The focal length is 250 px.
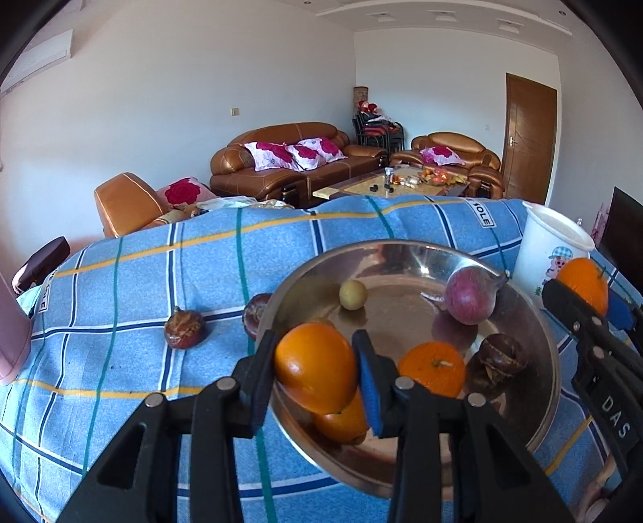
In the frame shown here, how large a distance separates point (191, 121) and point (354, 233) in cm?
253.2

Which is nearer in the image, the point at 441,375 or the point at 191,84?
the point at 441,375

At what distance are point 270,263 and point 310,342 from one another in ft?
0.497

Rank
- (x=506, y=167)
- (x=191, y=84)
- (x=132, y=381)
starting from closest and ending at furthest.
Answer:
1. (x=132, y=381)
2. (x=191, y=84)
3. (x=506, y=167)

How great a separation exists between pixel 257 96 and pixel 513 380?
316.4cm

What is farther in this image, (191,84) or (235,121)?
(235,121)

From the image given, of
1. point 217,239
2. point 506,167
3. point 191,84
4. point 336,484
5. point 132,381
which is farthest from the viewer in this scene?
point 506,167

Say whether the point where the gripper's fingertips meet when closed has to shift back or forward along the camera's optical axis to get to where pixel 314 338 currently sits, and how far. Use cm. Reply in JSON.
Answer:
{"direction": "back", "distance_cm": 3.2}

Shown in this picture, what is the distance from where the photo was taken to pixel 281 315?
0.582ft

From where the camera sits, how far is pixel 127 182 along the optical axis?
932 millimetres

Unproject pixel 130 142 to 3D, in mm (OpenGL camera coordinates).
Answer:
(-1642, 1180, -1487)

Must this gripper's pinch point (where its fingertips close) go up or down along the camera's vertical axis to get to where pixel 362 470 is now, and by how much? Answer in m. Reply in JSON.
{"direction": "down", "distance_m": 0.063}

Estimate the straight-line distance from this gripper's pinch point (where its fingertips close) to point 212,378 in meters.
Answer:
0.097

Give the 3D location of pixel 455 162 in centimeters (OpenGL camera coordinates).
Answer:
(183.3, 146.4, -256.7)

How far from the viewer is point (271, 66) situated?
2.180m

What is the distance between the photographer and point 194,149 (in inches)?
79.92

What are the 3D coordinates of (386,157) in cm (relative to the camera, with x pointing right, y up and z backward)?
(104.2, 168.6, -314.6)

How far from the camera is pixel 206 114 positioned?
1.945m

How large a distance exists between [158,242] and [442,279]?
310 millimetres

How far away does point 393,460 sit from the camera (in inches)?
4.31

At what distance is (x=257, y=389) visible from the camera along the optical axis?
3.05 inches

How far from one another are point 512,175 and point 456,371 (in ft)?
14.107

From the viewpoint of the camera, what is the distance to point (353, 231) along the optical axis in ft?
0.826

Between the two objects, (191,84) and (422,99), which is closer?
(191,84)

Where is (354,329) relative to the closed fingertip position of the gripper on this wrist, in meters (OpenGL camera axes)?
(0.034, -0.011, -0.073)

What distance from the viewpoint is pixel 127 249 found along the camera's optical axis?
22.7 centimetres

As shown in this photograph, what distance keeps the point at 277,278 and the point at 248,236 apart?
5.1 cm
